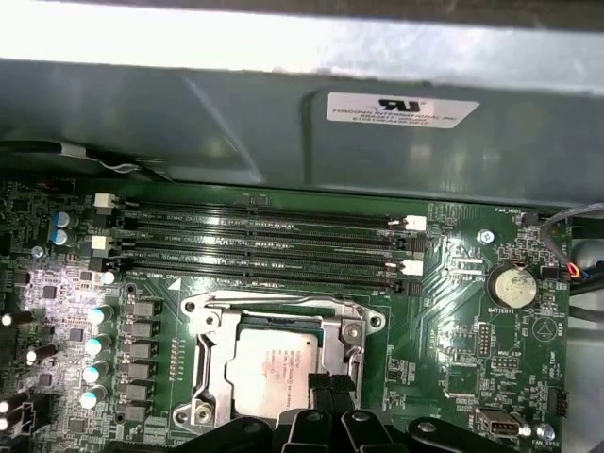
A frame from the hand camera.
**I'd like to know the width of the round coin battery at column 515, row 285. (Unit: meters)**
Best guess: 0.022 m.

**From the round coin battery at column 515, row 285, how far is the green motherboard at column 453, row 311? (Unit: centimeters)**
The distance is about 3.2 cm.

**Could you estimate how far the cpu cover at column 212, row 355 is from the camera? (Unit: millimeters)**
Looks like 183 mm.

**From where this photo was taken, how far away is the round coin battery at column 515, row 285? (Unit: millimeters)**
Around 180 mm.

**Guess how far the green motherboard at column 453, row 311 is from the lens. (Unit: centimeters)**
Maybe 18.7 cm.

